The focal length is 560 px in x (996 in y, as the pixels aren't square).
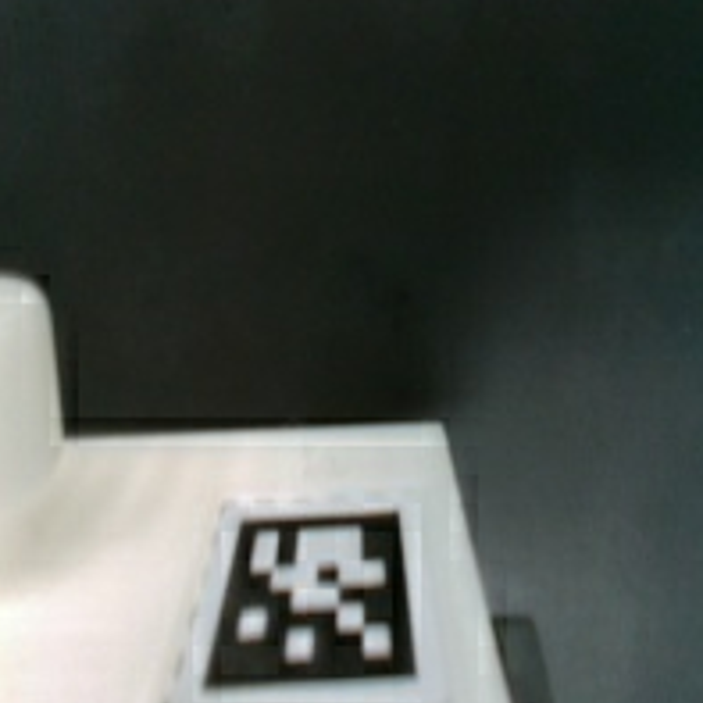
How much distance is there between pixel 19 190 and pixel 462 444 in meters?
0.08

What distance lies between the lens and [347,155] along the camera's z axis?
0.10 metres

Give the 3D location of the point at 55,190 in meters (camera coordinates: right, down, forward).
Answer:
(-0.051, -0.016, 0.099)

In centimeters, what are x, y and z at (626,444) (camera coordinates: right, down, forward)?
(5.3, 1.0, 10.8)

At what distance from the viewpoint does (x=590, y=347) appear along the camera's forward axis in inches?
4.12

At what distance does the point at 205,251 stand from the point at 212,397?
0.051ft

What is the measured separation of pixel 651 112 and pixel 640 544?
1.86 inches

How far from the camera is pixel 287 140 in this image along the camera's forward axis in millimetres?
98

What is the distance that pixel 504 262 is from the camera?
10.2cm

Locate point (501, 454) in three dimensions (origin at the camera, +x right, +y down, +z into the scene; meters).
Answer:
(0.029, 0.011, 0.108)

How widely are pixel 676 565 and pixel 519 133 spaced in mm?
60

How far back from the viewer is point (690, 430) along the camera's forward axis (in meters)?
0.11

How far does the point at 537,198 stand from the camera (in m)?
0.10

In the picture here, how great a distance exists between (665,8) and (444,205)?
0.04 meters

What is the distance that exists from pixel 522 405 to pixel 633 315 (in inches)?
0.88

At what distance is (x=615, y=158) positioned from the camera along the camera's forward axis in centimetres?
9.9

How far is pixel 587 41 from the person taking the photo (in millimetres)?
96

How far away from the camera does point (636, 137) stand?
0.324 feet
